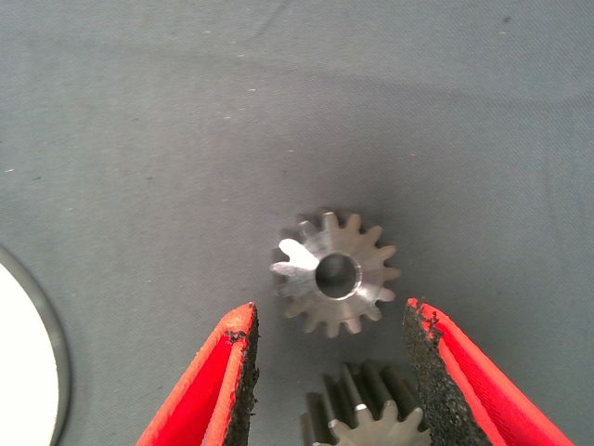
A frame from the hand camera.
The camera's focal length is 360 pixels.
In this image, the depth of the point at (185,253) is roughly 13.9 centimetres.
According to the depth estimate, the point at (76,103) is 13.2 centimetres from the camera.
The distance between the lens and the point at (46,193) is 13.4 centimetres.
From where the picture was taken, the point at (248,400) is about 7.5 centimetres away.
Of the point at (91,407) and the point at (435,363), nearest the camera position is the point at (435,363).
